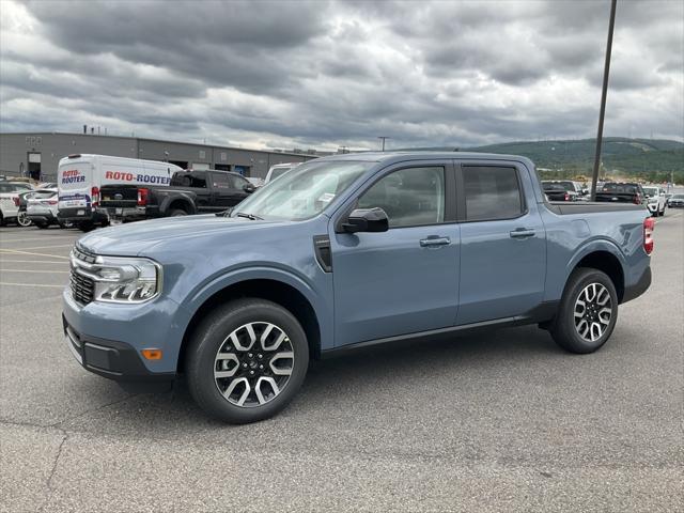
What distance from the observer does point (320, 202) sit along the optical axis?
422 cm

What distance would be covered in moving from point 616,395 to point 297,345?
239cm

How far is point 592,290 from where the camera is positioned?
5309 millimetres

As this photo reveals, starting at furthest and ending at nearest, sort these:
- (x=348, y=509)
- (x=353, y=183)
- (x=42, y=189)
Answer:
(x=42, y=189) → (x=353, y=183) → (x=348, y=509)

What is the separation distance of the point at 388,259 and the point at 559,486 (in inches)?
71.0

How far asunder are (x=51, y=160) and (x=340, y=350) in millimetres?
74314

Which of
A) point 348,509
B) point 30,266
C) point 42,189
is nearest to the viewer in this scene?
point 348,509

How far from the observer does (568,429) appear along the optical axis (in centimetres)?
369

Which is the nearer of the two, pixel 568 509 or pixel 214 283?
pixel 568 509

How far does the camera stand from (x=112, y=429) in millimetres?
3643

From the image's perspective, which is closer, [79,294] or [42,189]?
[79,294]

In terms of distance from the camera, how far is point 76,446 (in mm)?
3400

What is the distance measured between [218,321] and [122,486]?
1.05 meters

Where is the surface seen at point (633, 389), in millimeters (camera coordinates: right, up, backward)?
(2210, -1010, -4453)

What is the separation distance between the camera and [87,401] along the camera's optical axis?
4.09 metres

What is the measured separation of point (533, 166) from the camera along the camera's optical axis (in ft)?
17.3

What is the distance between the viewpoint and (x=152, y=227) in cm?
409

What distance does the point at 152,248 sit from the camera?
11.4 ft

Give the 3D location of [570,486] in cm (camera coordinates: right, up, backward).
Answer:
(116, -117, -299)

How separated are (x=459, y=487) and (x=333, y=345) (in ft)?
4.44

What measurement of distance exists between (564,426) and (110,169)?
709 inches

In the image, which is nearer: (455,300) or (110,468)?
(110,468)

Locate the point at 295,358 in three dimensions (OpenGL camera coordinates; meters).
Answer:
(-0.30, -0.67, -3.84)
